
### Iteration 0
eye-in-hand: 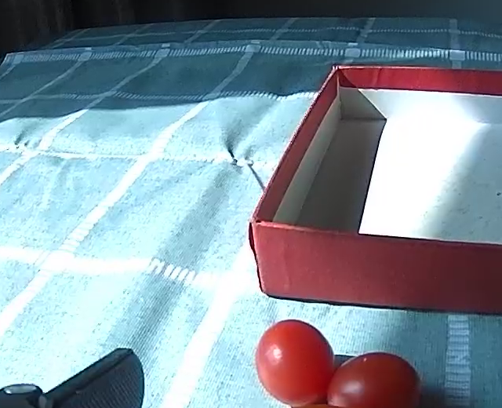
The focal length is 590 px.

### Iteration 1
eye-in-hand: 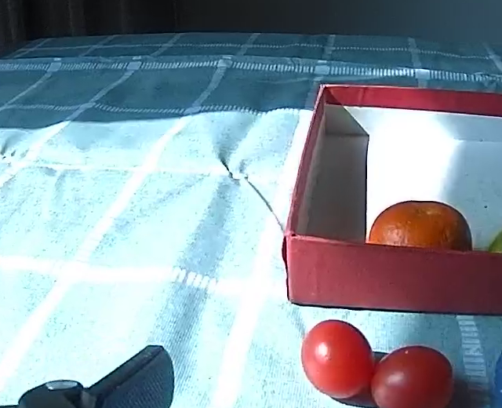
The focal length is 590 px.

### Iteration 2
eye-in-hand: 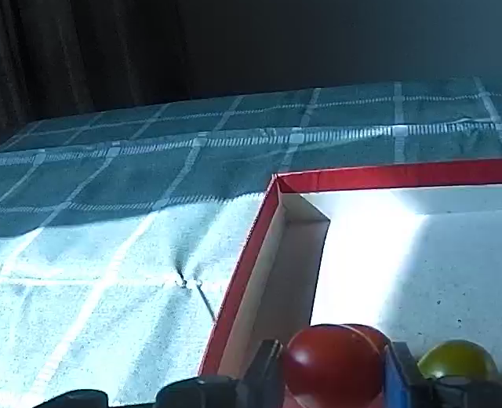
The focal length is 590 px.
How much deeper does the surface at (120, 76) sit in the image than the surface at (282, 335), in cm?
About 97.0 centimetres further away.
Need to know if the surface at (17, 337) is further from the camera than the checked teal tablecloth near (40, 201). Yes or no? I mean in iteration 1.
No
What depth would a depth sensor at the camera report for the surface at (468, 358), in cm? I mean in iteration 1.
I'd estimate 21.0 centimetres.
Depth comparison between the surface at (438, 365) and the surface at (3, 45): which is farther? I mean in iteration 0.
The surface at (3, 45) is more distant.
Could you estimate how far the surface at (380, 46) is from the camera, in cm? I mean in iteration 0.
That's 49.7 centimetres.
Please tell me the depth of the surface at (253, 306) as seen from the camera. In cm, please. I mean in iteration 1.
Estimated at 24.5 centimetres.
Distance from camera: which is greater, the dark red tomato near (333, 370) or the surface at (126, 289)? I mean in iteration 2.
It would be the surface at (126, 289).
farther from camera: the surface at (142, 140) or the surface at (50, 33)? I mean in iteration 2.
The surface at (50, 33) is farther.
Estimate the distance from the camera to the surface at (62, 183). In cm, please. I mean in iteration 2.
Depth: 52.5 centimetres.
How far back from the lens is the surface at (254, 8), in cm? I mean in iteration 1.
Close to 129.9 centimetres.
